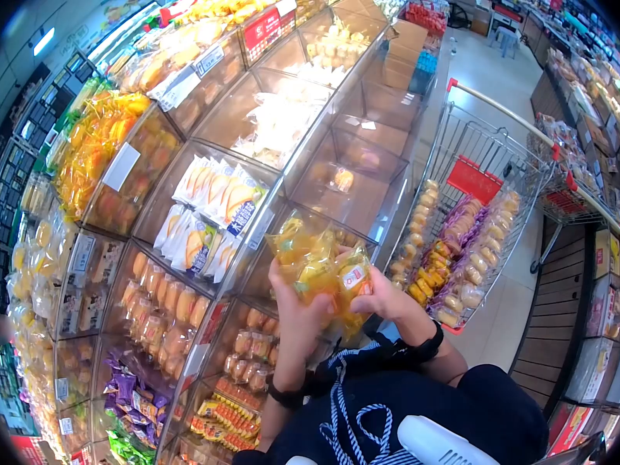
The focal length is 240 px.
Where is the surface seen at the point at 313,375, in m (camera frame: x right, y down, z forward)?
(0.005, 0.227, 0.330)

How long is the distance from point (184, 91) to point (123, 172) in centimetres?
22.3

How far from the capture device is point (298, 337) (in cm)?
27.2

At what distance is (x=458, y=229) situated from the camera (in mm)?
794

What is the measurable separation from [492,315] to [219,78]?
1848 millimetres

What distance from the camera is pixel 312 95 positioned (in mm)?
800

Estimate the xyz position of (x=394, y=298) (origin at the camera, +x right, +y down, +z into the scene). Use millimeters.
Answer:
(105, 82, 277)

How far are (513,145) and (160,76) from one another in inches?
44.51

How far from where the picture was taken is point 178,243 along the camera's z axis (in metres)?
0.507

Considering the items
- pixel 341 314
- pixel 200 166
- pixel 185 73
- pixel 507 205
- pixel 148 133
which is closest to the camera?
pixel 341 314

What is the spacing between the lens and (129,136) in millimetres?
363

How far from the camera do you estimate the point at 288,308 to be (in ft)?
0.944

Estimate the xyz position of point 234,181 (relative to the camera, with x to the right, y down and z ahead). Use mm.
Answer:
(-176, -120, 532)

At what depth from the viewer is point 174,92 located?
0.396 meters

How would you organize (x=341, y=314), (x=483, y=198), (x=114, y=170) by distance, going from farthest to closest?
(x=483, y=198)
(x=114, y=170)
(x=341, y=314)

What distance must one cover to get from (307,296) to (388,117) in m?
1.021

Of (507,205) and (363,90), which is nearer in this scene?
(507,205)

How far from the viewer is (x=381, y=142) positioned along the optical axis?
3.076 ft

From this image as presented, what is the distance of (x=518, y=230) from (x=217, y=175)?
100.3cm

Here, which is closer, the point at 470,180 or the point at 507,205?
the point at 507,205

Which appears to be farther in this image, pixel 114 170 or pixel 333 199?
pixel 333 199

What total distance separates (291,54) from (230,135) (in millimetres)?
443

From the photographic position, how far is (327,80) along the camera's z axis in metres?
0.791
